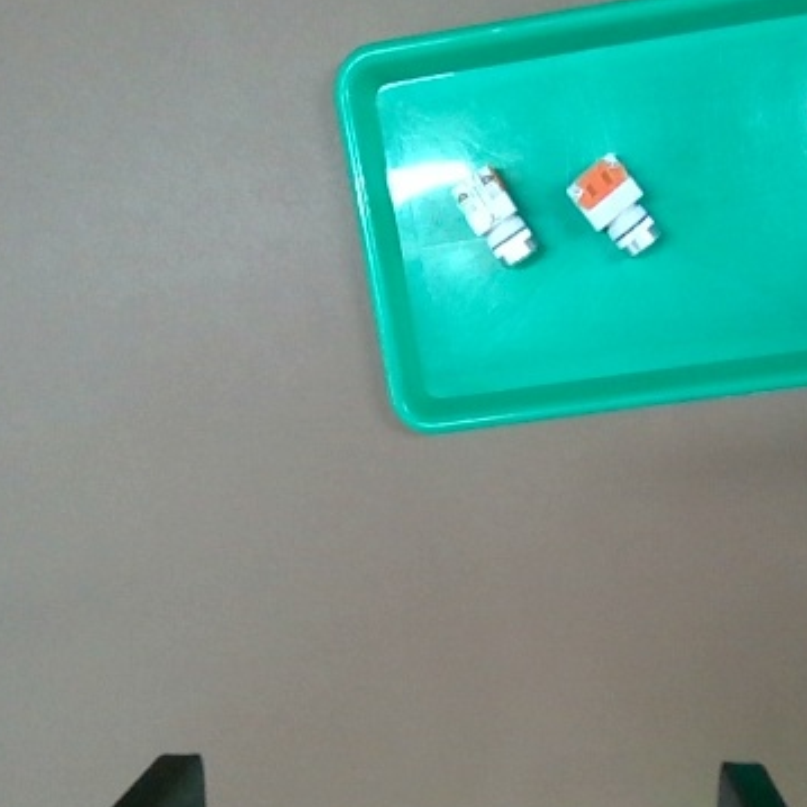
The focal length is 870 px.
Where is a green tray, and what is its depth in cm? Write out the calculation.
Location: (731, 93)
Edges: (598, 7), (666, 401)
Size in the image = sqrt((666 - 598)^2 + (401 - 7)^2) = 400 px
Real size: about 25.1 cm
Depth = focal length * real size / size in the image = 870 * 25.1 / 400 = 54.6 cm
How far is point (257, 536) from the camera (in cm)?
66.5
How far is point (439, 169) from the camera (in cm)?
58.5
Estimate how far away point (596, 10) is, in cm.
53.4
